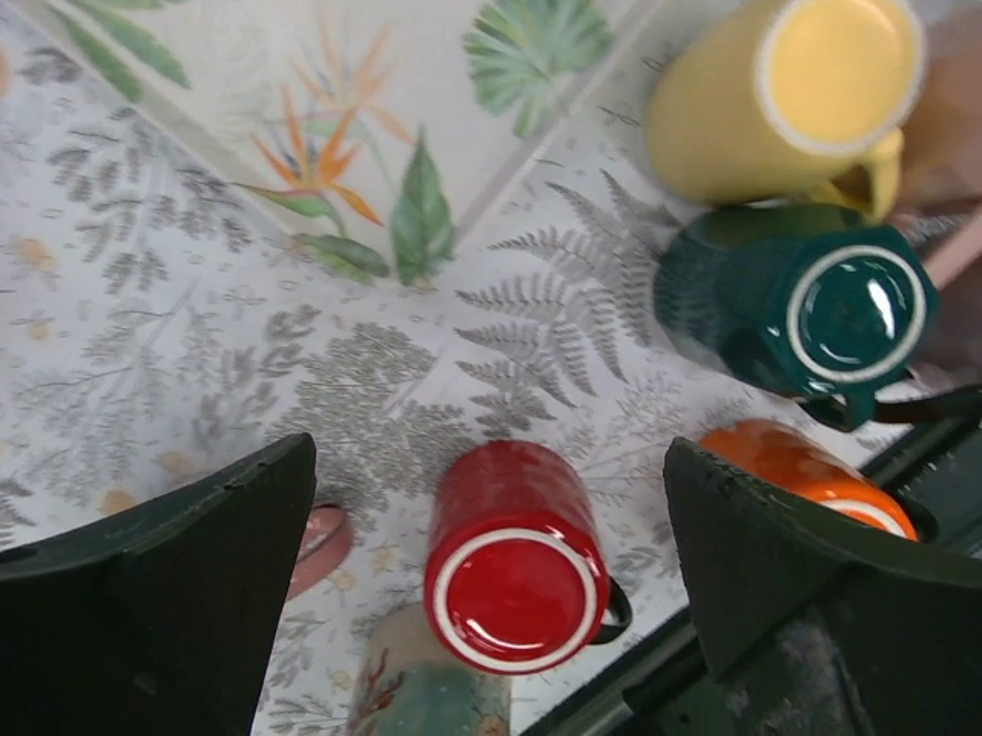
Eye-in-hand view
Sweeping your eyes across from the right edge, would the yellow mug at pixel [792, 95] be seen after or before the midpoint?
before
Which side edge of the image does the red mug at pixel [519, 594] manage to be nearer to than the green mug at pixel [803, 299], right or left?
left
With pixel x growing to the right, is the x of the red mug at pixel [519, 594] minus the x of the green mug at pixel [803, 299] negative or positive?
negative
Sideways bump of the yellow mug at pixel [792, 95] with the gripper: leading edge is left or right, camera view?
right
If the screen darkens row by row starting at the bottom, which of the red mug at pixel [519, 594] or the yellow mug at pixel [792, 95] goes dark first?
the red mug
